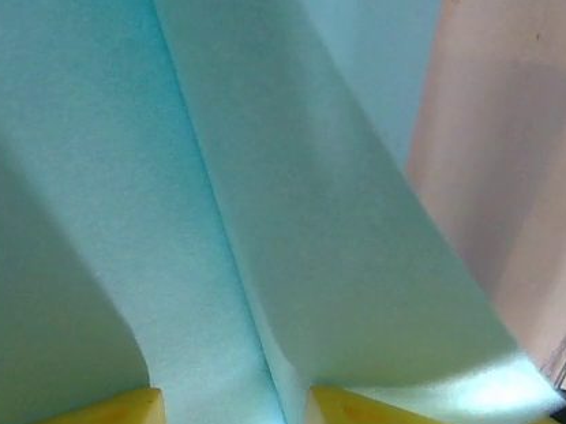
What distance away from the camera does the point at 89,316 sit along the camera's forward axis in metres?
0.072

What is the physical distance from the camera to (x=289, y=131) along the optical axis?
0.086m

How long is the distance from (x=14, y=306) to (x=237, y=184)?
0.038 metres

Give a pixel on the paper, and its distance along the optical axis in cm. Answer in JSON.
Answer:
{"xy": [197, 161], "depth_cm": 7.7}

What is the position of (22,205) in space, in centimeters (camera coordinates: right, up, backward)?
(-3.0, 0.1, -5.9)

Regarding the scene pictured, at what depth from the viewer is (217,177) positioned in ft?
0.273

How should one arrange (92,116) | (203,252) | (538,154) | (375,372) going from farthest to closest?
(538,154) > (375,372) > (203,252) > (92,116)

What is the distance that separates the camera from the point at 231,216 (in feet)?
0.283

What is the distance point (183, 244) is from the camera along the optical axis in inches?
3.19

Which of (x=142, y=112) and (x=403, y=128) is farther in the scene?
(x=403, y=128)

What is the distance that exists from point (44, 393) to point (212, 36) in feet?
0.178

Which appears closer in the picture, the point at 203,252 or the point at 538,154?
the point at 203,252

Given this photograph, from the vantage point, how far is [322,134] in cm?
8.9

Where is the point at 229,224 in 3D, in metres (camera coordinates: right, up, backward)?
(-0.009, -0.002, -0.087)

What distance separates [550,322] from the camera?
0.354 meters

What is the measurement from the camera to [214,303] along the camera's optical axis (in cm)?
9.1

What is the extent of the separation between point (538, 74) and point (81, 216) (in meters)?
0.156
